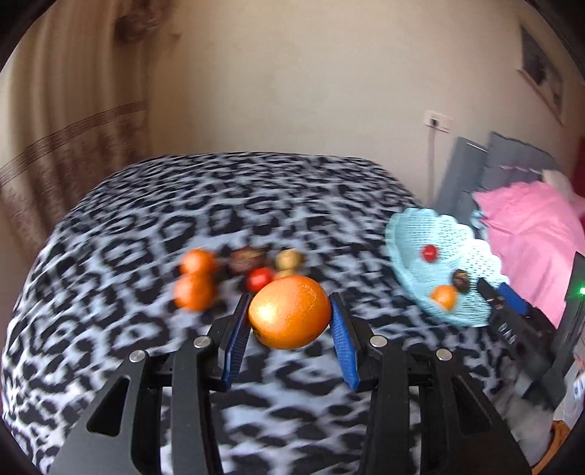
**Question:** Need depth of the bedspread at column 146, row 329 from the camera. In inches, please. Roughly is fine. Answer in a sentence.
**Answer:** The range from the camera to the bedspread at column 146, row 329 is 7 inches.

**Question:** Compare point column 429, row 118 with point column 263, row 202: which one is closer to the camera? Answer in a sentence.
**Answer:** Looking at point column 429, row 118 and point column 263, row 202, what sits nearer the lens is point column 263, row 202.

**Question:** Depth to point column 437, row 331, please. In inches, please. Roughly is fine. Answer in a sentence.
**Answer:** From where the picture was taken, point column 437, row 331 is about 8 inches away.

**Question:** quick check: point column 299, row 367 or point column 304, row 169 closer to cam? Answer in a sentence.
**Answer:** Between point column 304, row 169 and point column 299, row 367, the nearer to the camera turns out to be point column 299, row 367.

**Question:** Point column 244, row 210 is it farther from camera than point column 418, row 169? (yes/no)
**Answer:** No.

**Question:** What is the true 3D distance from the bedspread at column 146, row 329 to point column 299, row 367? In inches, please. Roughly is fine. Answer in a sentence.
**Answer:** The real-world distance between the bedspread at column 146, row 329 and point column 299, row 367 is approximately 6 inches.

